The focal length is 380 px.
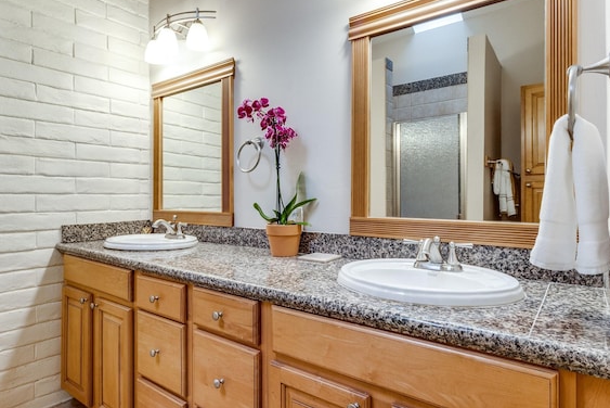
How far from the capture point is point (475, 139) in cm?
127

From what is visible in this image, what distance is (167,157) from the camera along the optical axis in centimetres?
229

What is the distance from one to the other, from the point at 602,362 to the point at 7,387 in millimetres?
2307

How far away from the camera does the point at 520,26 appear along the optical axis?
120 centimetres

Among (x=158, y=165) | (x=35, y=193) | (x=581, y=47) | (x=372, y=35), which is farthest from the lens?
(x=158, y=165)

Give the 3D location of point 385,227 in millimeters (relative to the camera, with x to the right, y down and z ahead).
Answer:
(298, 87, 1415)

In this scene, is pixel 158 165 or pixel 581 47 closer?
pixel 581 47

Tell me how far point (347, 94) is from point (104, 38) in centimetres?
153

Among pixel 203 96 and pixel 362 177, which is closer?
pixel 362 177

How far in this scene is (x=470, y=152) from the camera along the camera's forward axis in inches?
50.2

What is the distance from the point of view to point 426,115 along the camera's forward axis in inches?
53.6

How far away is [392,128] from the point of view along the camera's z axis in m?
1.43

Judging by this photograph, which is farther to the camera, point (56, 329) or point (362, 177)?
point (56, 329)

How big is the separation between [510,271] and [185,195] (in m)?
1.70

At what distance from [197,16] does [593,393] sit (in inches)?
85.3

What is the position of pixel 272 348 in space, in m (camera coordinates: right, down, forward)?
(-0.09, 0.40, 1.04)

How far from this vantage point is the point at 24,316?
1.82m

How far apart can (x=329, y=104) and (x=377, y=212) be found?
0.50 m

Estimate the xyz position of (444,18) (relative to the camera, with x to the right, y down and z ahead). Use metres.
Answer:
(0.48, -0.64, 1.32)

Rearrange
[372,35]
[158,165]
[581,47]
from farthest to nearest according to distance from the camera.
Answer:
1. [158,165]
2. [372,35]
3. [581,47]

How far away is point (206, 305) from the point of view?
1.21m

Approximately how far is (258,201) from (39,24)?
1429mm

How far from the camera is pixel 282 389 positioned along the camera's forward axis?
40.0 inches
